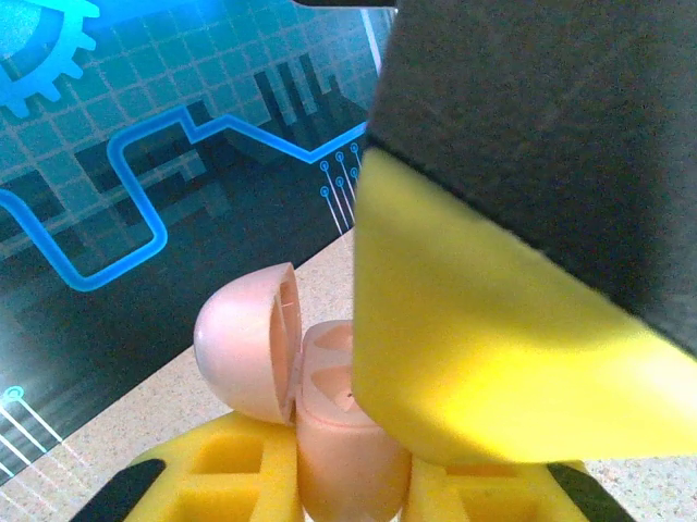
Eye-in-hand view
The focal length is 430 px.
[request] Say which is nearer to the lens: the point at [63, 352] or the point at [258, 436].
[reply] point at [258, 436]
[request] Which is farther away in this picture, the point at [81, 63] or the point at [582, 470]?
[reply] point at [81, 63]
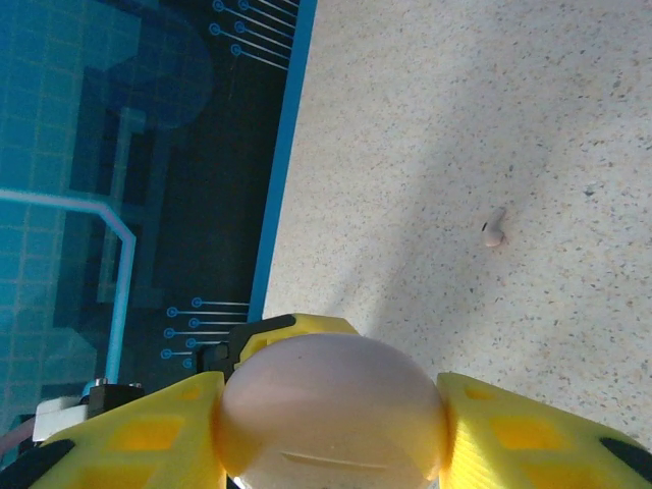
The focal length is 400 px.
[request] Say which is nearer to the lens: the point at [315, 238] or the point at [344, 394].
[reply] point at [344, 394]
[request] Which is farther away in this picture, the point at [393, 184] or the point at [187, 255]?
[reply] point at [187, 255]
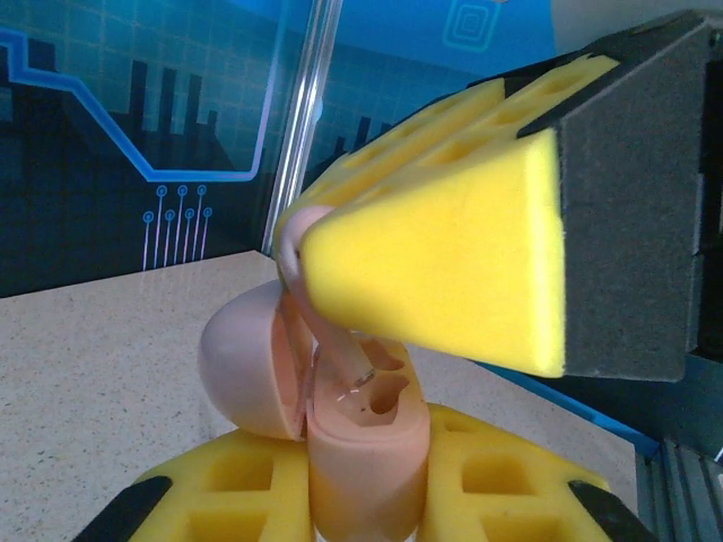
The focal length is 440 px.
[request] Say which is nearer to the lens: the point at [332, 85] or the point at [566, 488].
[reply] point at [566, 488]
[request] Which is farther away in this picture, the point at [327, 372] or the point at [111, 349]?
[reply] point at [111, 349]
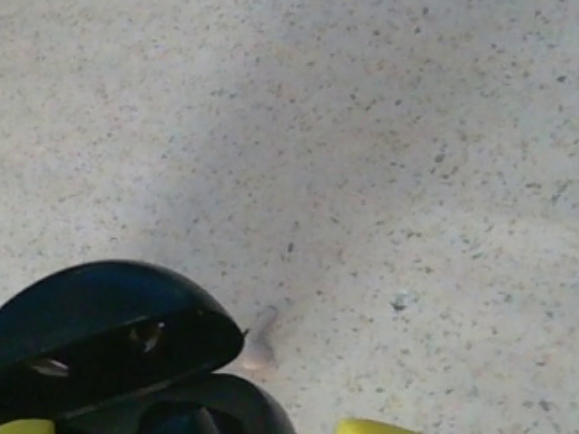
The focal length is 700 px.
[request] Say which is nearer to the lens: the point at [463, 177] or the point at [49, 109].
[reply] point at [463, 177]
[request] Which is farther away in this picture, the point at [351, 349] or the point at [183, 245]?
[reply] point at [183, 245]
